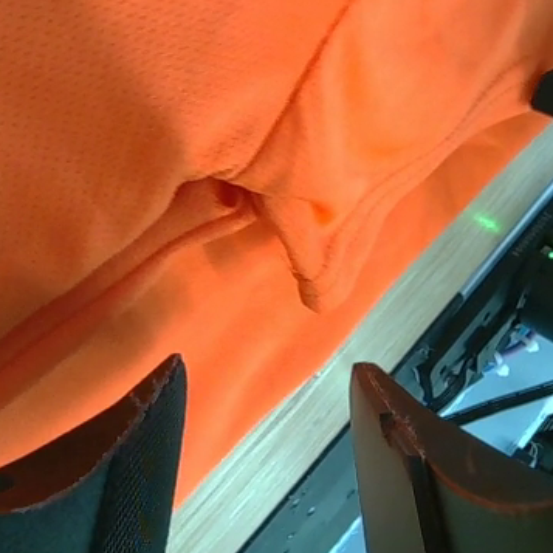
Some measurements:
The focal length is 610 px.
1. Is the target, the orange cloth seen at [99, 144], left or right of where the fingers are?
Left.
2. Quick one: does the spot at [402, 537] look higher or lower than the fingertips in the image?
Lower.
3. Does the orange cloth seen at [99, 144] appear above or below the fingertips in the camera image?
Above.
